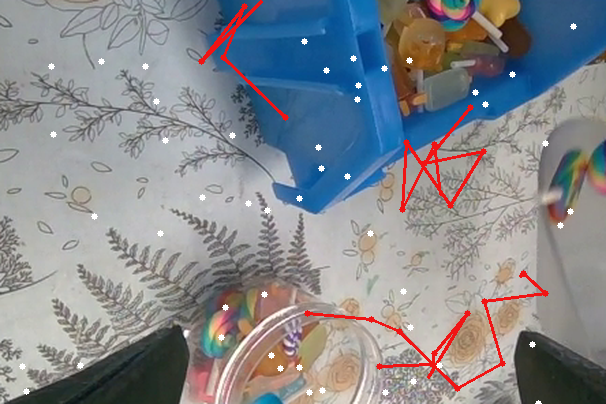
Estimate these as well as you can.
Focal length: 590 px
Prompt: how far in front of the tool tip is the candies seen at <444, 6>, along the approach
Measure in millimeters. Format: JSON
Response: {"value_mm": 179}

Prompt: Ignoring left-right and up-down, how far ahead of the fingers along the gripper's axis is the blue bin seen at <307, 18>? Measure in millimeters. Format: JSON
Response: {"value_mm": 96}

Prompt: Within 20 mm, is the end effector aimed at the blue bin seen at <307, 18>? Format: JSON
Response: {"value": false}

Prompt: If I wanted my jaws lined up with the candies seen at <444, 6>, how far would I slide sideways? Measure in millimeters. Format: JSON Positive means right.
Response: {"right_mm": 41}

